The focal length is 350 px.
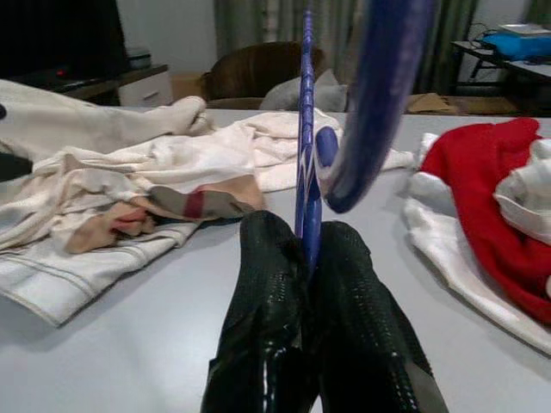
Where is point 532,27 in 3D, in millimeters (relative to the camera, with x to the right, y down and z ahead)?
(912, -630, 1238)

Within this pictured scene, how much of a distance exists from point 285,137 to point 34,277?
0.399 metres

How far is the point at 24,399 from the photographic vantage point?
0.211 metres

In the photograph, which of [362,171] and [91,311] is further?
[91,311]

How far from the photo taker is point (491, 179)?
1.088 ft

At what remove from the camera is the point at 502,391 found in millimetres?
206

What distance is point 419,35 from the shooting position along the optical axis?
0.152 feet

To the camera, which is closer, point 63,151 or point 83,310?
point 83,310

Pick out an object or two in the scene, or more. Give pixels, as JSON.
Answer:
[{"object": "blue wire", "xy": [308, 163]}]

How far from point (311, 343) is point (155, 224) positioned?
0.304m

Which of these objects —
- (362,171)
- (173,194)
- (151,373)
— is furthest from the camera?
(173,194)

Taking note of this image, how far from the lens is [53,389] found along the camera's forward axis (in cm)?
21.5

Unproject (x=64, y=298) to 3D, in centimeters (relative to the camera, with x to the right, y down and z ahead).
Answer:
(-15.2, 6.7, 25.1)

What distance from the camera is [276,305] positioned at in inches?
2.40

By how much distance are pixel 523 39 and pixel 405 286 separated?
1.322 m

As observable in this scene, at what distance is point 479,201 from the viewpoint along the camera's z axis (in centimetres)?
31.5

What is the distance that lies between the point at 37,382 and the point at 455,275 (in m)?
0.301

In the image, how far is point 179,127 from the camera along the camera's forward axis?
1.703ft
